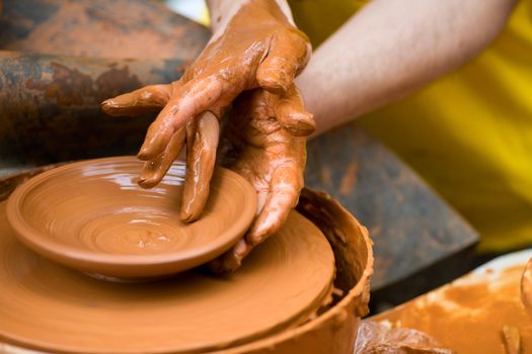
The object referred to as the spinning clay plate seen at x=127, y=217 is roughly 18 centimetres long.
